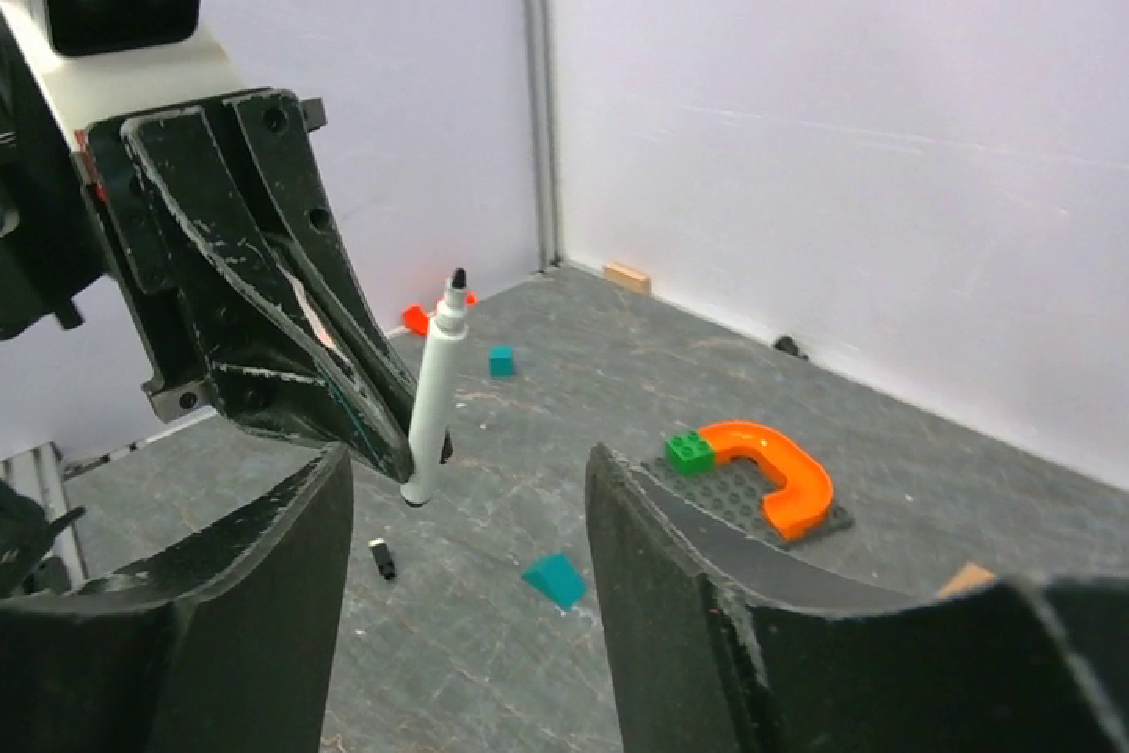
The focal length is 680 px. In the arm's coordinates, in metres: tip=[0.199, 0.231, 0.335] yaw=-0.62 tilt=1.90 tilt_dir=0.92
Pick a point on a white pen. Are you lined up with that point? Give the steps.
White pen: at (439, 367)
Where the gripper would land, going straight down: below the picture
Gap right in the picture ≈ -0.004 m
Gap up in the picture ≈ 0.017 m
Picture right, in the arm's axes = (cos(yaw), sin(yaw)) = (cos(-0.62), sin(-0.62)) = (0.814, -0.581)
Picture up, in the arm's axes = (-sin(yaw), cos(yaw)) = (0.581, 0.814)
Move = gap right × picture right + gap up × picture up = -0.004 × (0.814, -0.581) + 0.017 × (0.581, 0.814) = (0.007, 0.016) m
Goal = tip + move = (0.199, 0.231) + (0.007, 0.016) = (0.206, 0.247) m
Length of the move = √(0.007² + 0.016²) = 0.017 m
Lined up (within 0.02 m)? 0.017 < 0.02, so yes
